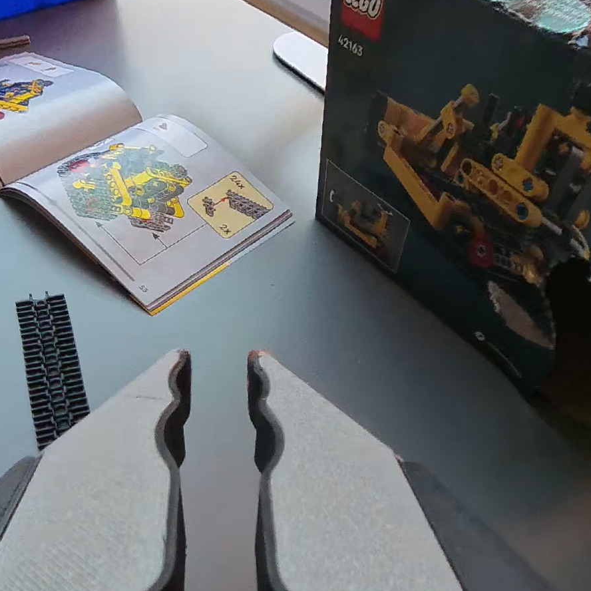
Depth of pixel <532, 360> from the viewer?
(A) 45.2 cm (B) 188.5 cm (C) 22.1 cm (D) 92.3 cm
C
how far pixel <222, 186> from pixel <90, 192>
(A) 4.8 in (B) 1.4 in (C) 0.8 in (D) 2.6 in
D
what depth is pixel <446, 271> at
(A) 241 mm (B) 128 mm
A
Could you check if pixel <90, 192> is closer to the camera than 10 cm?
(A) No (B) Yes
A
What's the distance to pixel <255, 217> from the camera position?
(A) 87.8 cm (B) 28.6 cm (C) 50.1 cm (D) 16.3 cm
B
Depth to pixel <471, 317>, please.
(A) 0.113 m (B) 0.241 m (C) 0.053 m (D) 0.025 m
B
